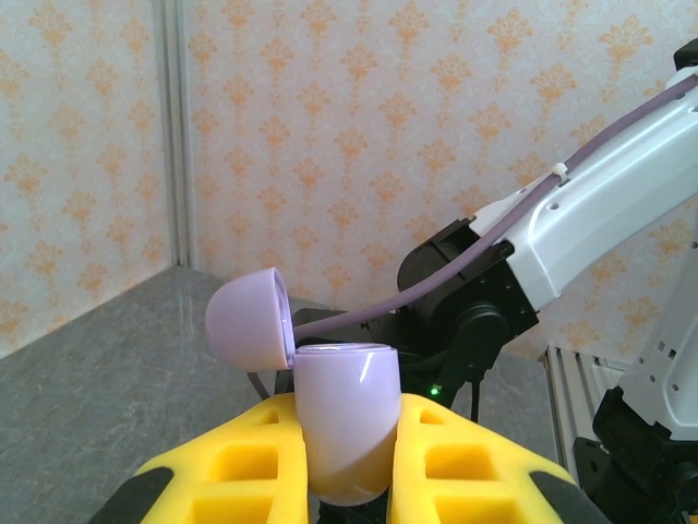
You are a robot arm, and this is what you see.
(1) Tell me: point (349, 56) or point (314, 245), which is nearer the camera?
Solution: I'd say point (349, 56).
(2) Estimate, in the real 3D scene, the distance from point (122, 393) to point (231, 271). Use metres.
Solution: Estimated: 0.390m.
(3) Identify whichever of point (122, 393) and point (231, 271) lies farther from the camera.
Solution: Looks like point (231, 271).
